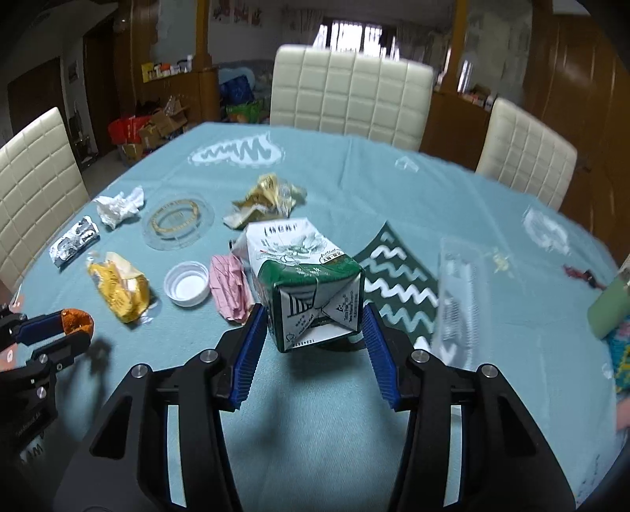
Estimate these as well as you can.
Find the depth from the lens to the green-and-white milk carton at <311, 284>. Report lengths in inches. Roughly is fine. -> approx. 4 inches
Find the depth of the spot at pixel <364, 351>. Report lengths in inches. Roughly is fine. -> approx. 6 inches
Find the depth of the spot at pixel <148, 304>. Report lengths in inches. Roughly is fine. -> approx. 7 inches
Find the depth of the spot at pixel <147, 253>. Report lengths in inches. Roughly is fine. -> approx. 8 inches
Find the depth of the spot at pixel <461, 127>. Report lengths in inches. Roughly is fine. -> approx. 55 inches
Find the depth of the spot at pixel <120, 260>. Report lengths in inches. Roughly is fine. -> approx. 7 inches
